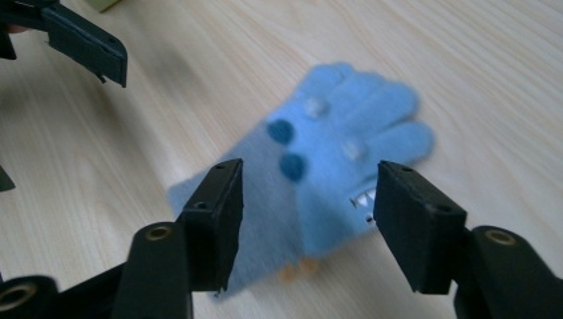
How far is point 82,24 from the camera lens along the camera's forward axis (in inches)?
5.71

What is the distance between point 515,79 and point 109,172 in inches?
9.67

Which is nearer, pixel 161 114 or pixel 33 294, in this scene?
pixel 33 294

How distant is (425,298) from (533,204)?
0.226 feet

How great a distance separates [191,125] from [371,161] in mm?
111

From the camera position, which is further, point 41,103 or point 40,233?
point 41,103

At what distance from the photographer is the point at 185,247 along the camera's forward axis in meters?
0.062

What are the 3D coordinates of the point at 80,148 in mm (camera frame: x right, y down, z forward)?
(-136, -8, 194)

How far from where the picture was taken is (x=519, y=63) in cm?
16.0

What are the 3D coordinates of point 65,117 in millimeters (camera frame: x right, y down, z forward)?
(-154, -30, 205)

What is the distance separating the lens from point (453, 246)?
0.225ft

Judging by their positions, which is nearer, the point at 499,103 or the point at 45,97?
the point at 499,103

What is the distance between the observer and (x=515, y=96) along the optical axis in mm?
154

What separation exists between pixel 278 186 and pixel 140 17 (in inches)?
7.23

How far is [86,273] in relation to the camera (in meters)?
0.163

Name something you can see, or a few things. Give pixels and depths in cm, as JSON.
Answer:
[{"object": "glove", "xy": [345, 153], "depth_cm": 14.9}]

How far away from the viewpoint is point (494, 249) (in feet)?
0.200

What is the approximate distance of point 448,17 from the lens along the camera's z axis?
17.7 centimetres
